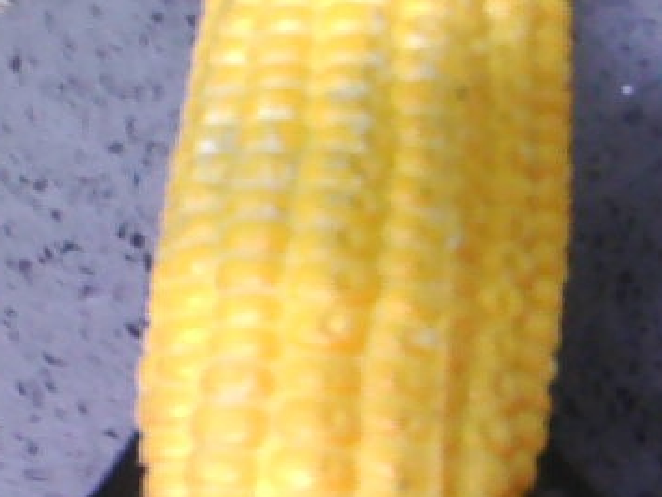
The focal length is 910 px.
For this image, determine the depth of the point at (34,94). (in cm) Looks like 14.9 centimetres.
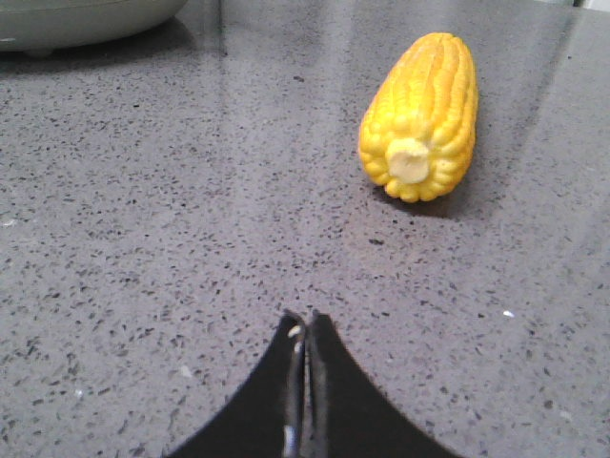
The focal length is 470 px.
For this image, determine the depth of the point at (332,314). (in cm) Looks like 16.5 centimetres.
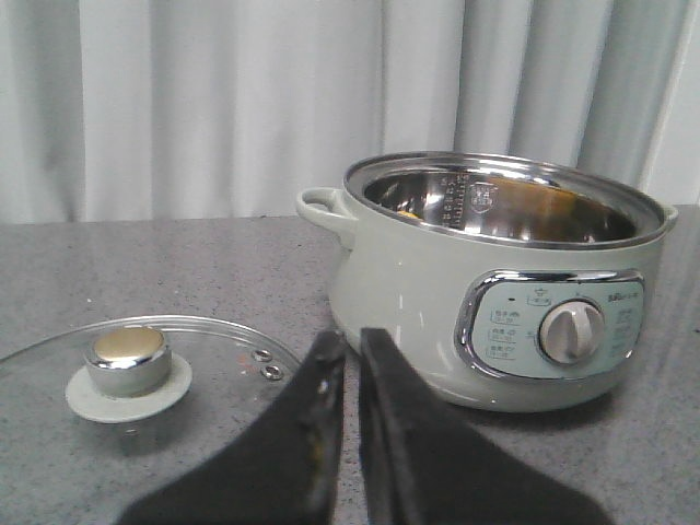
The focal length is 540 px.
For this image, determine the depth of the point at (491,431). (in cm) Looks like 37.2 centimetres.
